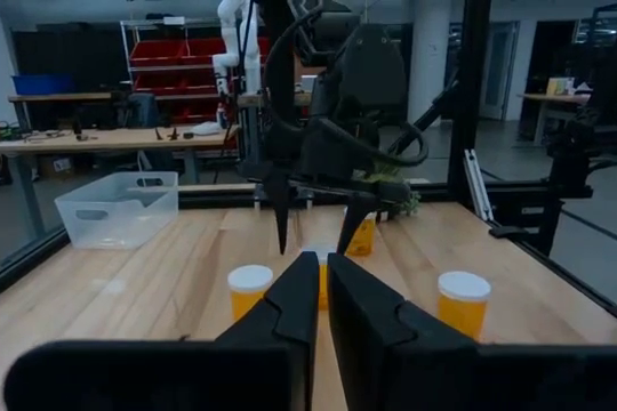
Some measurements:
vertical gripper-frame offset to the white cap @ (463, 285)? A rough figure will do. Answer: 129 millimetres down
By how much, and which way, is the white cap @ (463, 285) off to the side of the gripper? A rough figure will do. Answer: 146 millimetres to the right
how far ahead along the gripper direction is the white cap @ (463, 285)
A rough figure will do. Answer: 201 millimetres
